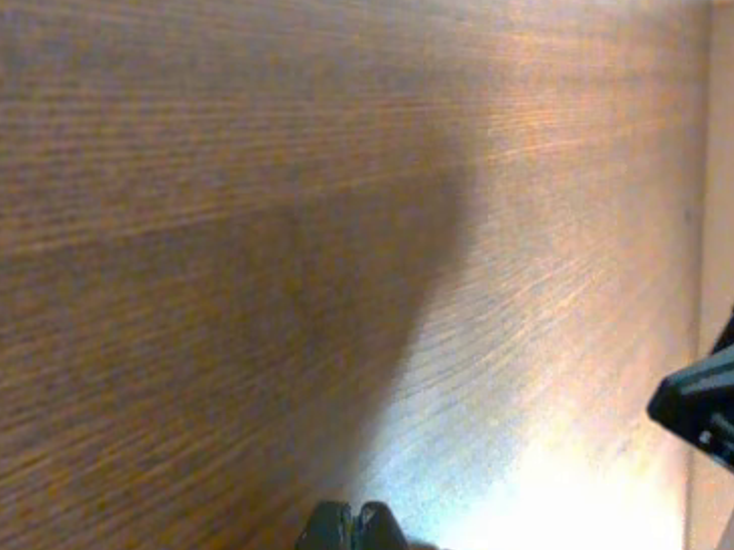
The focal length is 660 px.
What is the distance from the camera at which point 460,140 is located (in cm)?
28.1

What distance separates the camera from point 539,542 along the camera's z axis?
0.394m

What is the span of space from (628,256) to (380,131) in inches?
14.53

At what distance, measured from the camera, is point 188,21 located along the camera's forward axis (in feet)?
0.528

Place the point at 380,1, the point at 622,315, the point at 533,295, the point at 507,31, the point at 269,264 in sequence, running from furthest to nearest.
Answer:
the point at 622,315, the point at 533,295, the point at 507,31, the point at 380,1, the point at 269,264

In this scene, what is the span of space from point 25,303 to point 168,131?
0.053 m

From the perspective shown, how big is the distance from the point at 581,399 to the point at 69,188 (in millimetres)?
390

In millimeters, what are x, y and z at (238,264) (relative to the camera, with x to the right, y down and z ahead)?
(-35, -3, 178)

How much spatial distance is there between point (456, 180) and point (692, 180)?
0.602 meters

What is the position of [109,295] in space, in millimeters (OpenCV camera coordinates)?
(-58, 5, 146)

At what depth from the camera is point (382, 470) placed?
0.243 metres

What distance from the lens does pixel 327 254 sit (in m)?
0.210

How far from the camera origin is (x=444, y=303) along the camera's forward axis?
27.7 centimetres

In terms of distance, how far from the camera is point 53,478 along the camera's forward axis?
5.37 inches

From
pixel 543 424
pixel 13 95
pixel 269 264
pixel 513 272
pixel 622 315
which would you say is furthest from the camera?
pixel 622 315

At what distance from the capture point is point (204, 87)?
16.6 cm

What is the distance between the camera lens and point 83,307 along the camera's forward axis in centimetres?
14.1

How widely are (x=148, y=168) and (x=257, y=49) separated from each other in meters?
0.051

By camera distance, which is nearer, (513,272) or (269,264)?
(269,264)

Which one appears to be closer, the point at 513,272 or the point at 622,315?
the point at 513,272

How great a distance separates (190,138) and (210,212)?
1.9cm

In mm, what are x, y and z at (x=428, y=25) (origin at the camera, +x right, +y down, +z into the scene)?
(24, -96, 255)

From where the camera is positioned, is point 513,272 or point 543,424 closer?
point 513,272
